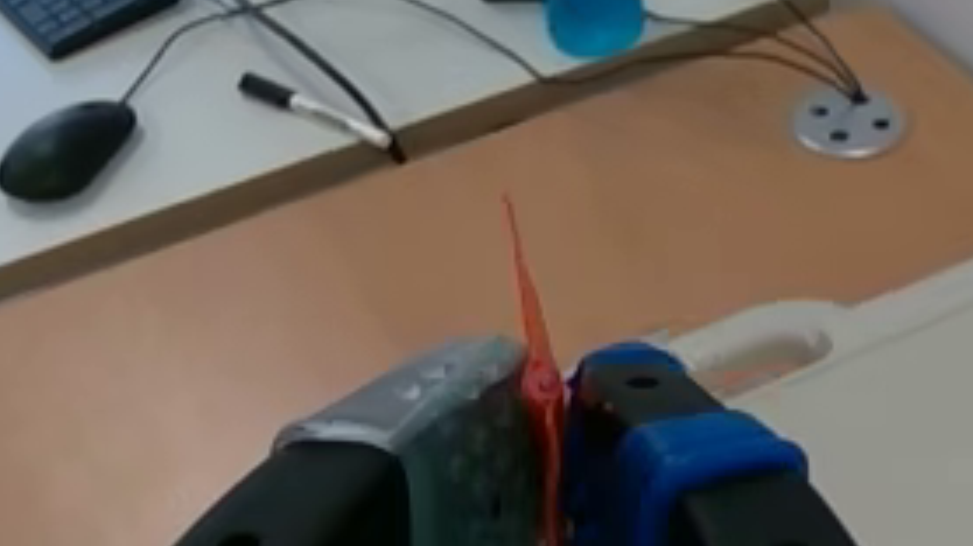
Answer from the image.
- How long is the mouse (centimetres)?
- 9.0 cm.
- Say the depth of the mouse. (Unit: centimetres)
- 87.4 cm.
